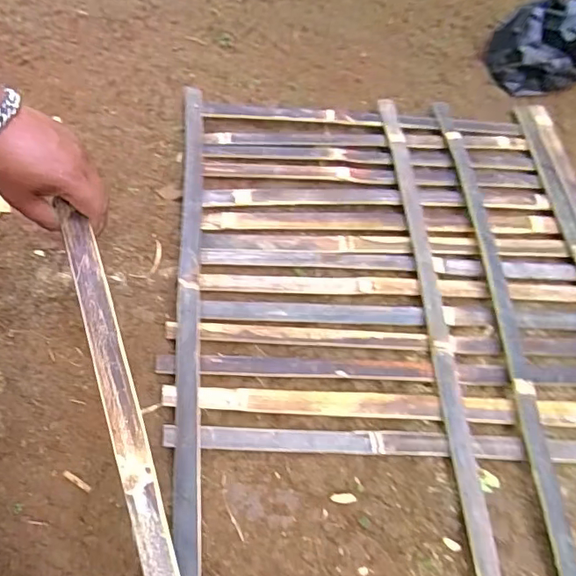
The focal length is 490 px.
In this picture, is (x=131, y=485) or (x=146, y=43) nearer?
(x=131, y=485)

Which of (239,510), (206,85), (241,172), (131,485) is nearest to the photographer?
(131,485)

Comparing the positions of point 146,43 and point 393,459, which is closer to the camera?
point 393,459

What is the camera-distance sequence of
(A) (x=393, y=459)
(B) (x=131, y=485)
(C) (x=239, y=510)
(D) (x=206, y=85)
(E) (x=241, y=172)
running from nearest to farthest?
(B) (x=131, y=485) → (C) (x=239, y=510) → (A) (x=393, y=459) → (E) (x=241, y=172) → (D) (x=206, y=85)

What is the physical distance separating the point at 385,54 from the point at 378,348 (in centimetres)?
65.5

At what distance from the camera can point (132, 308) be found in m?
0.693

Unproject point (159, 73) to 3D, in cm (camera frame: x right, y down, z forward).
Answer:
(-25.3, -40.1, 97.0)

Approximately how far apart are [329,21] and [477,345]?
74.7cm

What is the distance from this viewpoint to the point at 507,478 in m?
0.663

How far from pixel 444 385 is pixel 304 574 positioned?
30.7 cm

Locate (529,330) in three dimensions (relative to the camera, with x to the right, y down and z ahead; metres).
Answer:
(0.339, 0.070, 0.787)

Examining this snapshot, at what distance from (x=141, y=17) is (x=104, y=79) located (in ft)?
0.686

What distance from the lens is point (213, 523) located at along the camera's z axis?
56.0 cm

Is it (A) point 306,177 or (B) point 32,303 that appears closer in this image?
(B) point 32,303

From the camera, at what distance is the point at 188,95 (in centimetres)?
92.7

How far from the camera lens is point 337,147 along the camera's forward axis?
3.023 ft

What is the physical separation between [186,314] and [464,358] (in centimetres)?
39.4

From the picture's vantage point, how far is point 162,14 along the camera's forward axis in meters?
1.068

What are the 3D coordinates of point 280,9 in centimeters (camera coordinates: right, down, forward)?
(-3.1, -56.6, 112.3)

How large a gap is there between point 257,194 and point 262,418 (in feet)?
1.254

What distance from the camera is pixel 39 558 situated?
49.5 centimetres

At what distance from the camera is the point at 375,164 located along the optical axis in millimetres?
920

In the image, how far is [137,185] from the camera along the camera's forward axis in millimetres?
827
